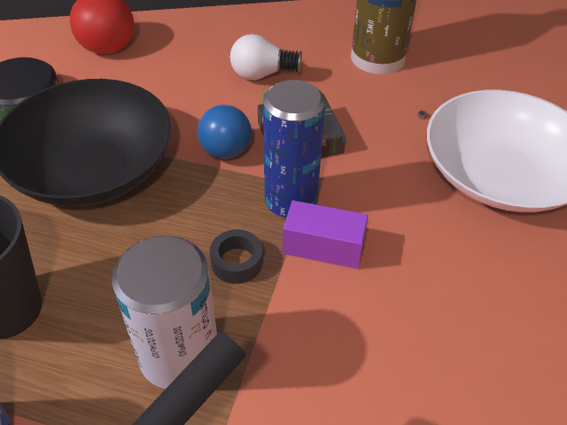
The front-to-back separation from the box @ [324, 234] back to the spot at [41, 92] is 10.7 cm.
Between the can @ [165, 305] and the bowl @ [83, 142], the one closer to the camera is the can.
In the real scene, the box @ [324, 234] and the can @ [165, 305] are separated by 19.2 cm, point to point.
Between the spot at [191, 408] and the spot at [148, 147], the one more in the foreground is the spot at [191, 408].
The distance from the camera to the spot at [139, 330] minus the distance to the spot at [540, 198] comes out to -19.9 cm.
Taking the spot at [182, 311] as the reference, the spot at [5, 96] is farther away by 26.6 cm.
